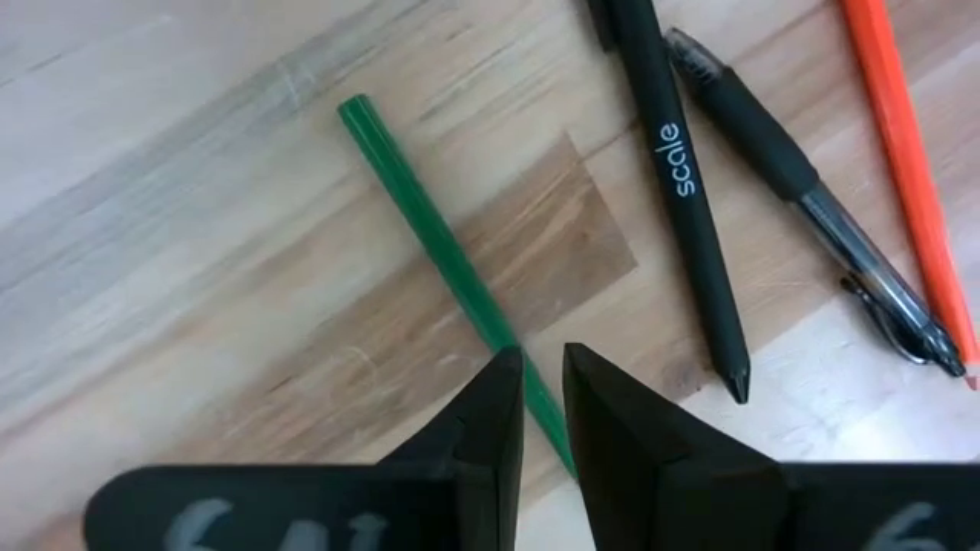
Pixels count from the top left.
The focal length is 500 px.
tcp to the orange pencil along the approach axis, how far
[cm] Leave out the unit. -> 4.5
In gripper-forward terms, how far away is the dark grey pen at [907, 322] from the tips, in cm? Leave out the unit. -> 3.8
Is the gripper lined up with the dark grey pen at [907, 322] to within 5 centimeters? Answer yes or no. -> no
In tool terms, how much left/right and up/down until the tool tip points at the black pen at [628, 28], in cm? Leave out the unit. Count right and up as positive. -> +2.1, +7.1
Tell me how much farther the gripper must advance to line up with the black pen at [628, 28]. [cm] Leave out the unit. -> 3.2
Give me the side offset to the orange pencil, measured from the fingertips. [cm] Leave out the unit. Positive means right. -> +13.2
